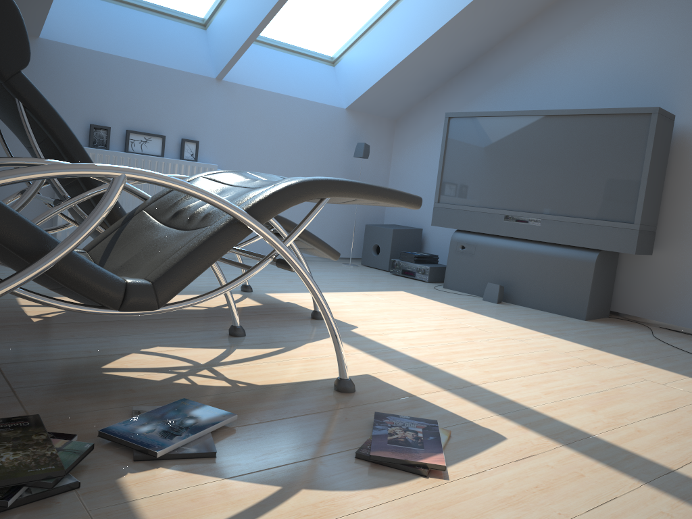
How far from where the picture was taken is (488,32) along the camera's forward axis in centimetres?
509

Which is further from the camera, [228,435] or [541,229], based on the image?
[541,229]

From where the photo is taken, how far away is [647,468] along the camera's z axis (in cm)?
167

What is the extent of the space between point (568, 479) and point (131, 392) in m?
1.26

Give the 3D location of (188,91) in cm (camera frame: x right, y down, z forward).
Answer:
(-127, -135, 483)

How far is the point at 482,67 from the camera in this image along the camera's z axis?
541 centimetres

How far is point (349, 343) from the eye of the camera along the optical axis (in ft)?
8.92

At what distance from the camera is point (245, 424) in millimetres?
1664

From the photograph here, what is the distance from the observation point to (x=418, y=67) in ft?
17.7

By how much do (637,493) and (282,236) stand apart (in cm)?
196

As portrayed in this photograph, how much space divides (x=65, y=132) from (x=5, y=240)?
1.07 meters

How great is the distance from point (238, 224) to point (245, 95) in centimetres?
369

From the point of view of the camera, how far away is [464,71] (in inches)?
219

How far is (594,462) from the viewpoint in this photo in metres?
1.68

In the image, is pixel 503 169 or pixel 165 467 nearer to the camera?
pixel 165 467

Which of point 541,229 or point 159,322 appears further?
point 541,229

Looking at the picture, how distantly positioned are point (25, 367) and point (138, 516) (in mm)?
996

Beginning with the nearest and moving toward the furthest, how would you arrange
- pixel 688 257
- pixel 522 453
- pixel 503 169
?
1. pixel 522 453
2. pixel 688 257
3. pixel 503 169

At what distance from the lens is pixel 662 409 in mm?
2246

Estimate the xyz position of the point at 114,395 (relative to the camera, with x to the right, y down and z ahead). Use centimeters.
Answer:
(-68, 40, 177)

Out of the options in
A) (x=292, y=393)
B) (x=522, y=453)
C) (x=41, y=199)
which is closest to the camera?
(x=522, y=453)

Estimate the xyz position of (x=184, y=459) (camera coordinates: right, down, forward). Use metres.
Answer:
(-0.38, 0.47, 1.42)

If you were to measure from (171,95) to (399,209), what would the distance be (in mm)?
2538
